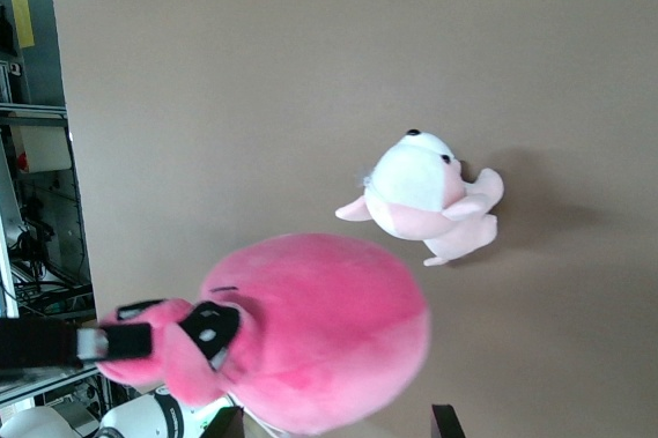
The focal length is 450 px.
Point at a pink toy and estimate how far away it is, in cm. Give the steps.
Location: (418, 199)
Opposite edges: (407, 239), (453, 155)
Span in the image = √((453 − 407)² + (239 − 155)²) = 96 px
Physical span ≈ 9.9 cm
Depth = focal length × physical span ÷ span in the image = 450 × 9.9 ÷ 96 = 46.4 cm
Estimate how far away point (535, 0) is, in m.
0.484
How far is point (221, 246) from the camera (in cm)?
94.4
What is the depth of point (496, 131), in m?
0.539
